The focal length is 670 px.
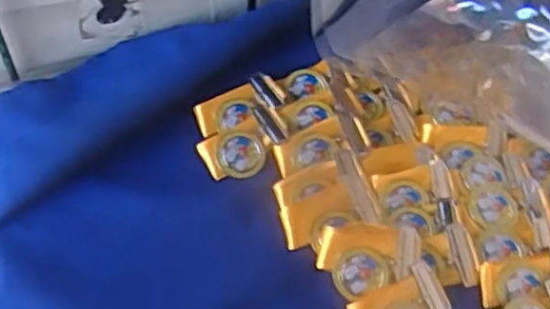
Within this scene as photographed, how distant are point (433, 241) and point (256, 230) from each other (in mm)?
129

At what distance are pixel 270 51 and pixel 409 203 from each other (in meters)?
0.176

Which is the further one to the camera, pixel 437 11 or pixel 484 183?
pixel 484 183

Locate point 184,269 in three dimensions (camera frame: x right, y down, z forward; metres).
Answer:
(-0.063, 0.081, 0.474)

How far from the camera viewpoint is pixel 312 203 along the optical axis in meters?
0.494

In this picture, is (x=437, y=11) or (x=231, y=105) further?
(x=231, y=105)

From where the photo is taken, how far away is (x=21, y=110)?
0.533 meters

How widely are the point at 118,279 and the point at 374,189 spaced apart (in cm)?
19.5

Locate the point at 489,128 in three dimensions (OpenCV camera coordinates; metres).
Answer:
(0.172, -0.021, 0.533)

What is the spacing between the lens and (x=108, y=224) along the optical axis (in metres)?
0.493

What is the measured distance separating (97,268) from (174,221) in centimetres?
6.3

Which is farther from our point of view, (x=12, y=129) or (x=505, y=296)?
(x=12, y=129)

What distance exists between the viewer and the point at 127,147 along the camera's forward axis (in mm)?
524

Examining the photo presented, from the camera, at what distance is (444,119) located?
1.808 ft

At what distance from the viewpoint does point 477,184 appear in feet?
1.675

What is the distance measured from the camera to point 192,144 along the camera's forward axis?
534mm

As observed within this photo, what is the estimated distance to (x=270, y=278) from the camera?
1.551 ft

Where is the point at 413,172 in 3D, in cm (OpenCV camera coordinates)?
(10.4, 1.4, 50.1)

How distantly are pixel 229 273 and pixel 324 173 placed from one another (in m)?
0.104

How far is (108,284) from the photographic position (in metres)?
0.467

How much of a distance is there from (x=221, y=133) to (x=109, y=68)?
108mm
